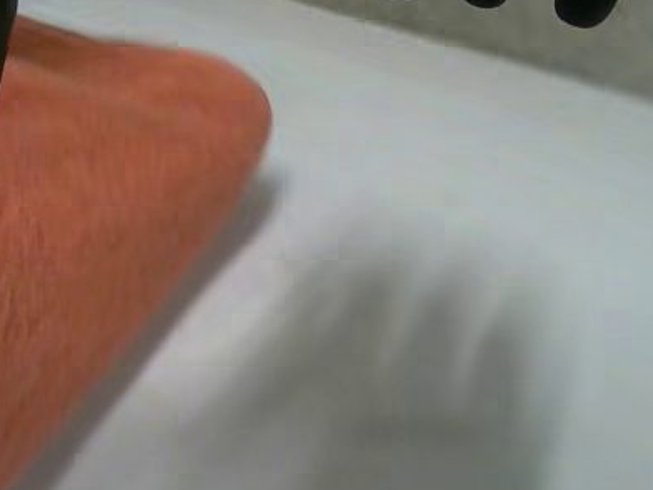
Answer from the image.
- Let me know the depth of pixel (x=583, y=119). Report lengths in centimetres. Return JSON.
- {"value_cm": 50.2}
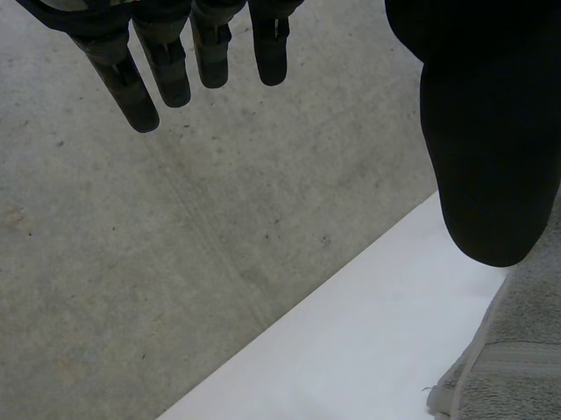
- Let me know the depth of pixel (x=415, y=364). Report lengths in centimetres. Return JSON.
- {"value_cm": 34.6}
